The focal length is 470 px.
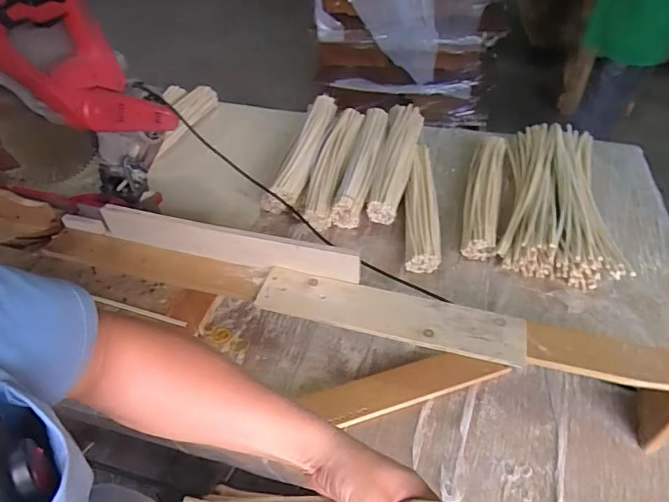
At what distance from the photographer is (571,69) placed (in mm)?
2374

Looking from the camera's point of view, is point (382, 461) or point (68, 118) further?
point (68, 118)

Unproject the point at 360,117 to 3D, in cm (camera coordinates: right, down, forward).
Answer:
(6.0, -30.2, 107.6)

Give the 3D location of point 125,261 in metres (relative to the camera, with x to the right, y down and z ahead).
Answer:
(-0.333, 0.017, 0.738)

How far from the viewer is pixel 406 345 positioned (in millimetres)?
755

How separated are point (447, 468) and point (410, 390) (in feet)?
0.388

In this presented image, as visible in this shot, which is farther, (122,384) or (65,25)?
(65,25)

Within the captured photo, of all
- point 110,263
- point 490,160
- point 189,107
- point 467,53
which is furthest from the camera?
point 467,53

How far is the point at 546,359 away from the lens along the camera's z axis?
0.592 metres

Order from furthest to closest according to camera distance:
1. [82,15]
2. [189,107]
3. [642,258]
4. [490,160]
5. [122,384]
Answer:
[189,107], [490,160], [642,258], [82,15], [122,384]

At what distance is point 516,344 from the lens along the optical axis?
598mm

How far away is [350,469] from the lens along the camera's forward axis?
1.319 ft

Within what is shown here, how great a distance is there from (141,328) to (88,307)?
0.059 m

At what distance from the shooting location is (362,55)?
2.339 meters

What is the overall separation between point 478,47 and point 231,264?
1.946 m

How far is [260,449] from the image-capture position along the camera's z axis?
41.7cm

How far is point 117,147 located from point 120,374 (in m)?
0.593

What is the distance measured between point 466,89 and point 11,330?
2.458 meters

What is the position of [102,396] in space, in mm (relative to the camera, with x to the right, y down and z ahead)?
(-195, 123, 386)

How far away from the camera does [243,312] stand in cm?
81.7

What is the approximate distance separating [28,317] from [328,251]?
402mm

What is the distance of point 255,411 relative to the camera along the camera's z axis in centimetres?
41.3

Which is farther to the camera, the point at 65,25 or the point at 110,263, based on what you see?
the point at 110,263
